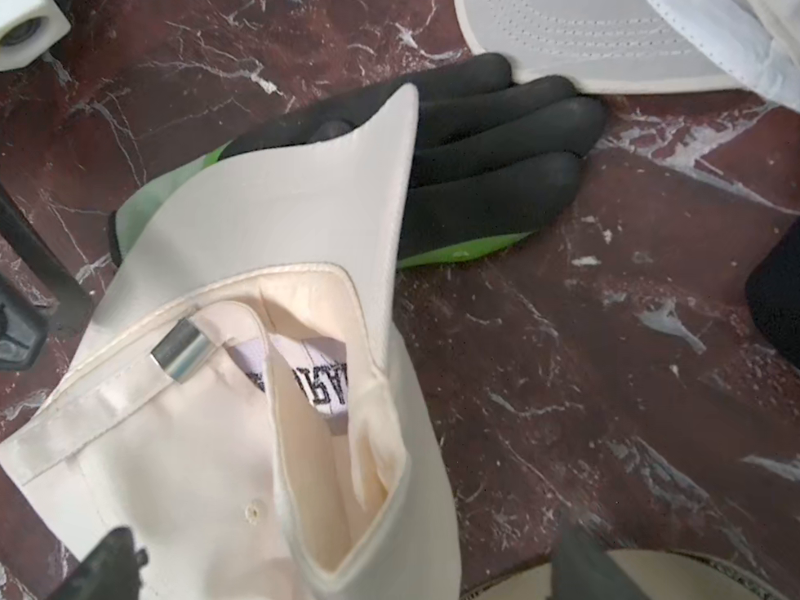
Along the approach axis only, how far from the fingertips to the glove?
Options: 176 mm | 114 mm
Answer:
176 mm
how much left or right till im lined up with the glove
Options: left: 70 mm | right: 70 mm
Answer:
right: 70 mm
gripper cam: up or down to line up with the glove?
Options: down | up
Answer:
up
